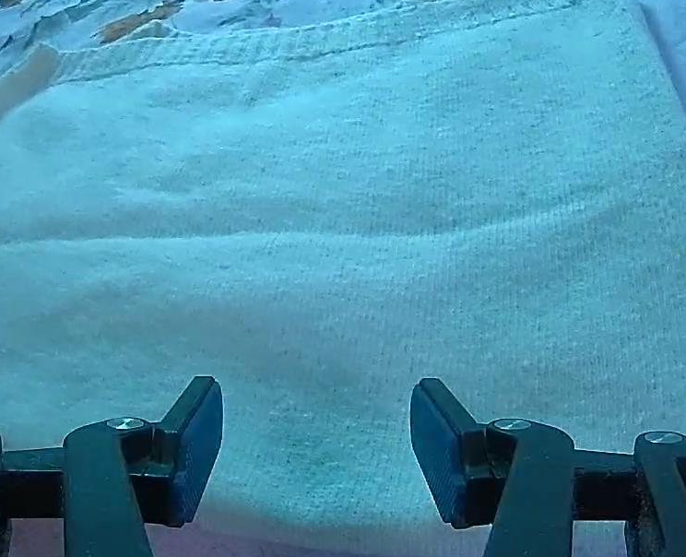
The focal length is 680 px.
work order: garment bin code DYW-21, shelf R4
Operator: Say how far the cream knit sweater at [318, 219] is from the point at [41, 472]. Answer in cm.
Robot: 17.3 cm
Operator: For this photo, is the cream knit sweater at [318, 219] or the point at [240, 385] closer to the camera?
Robot: the point at [240, 385]
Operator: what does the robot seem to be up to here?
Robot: probably handling or folding a garment
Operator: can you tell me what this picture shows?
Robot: an open two-jawed gripper is over a pale knit garment with a ribbed edge, lying spread out on a surface.
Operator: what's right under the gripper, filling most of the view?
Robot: a pale knit fabric laid flat
Operator: the point at [149, 374] further from lens than the point at [109, 13]
Answer yes or no.
Robot: no
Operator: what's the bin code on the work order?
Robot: the bin code is DYW-21.
Operator: What's the camera's distance to the point at [359, 238]? Answer in cm.
Robot: 23.7 cm
